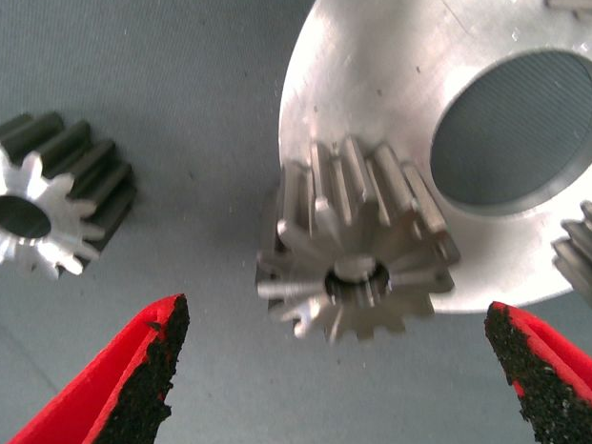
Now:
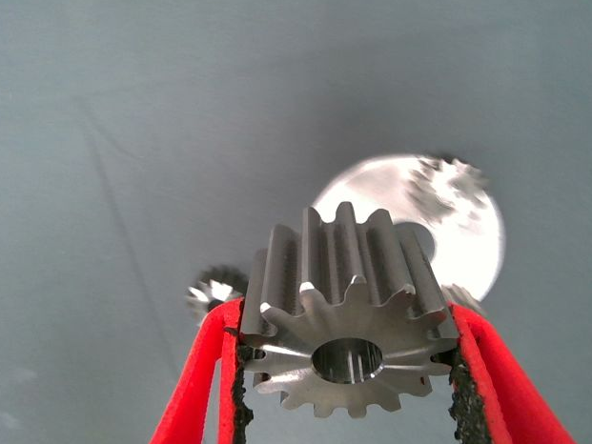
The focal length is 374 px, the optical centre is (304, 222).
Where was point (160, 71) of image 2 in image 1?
out of view
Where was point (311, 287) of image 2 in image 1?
moved
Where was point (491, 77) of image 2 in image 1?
out of view
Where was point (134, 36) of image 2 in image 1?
out of view
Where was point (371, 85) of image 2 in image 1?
out of view
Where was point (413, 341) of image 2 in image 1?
on the gripper
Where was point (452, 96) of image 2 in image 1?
out of view
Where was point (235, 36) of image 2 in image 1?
out of view
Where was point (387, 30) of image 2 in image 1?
out of view
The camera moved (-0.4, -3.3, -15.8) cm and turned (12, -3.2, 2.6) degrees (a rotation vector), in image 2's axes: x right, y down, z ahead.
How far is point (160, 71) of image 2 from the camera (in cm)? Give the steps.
In image 1: out of view, so can't triangulate
Estimated depth ≈ 22.1 cm
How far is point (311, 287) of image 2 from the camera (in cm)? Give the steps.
In image 1: it moved, so can't triangulate
Estimated depth ≈ 7.2 cm
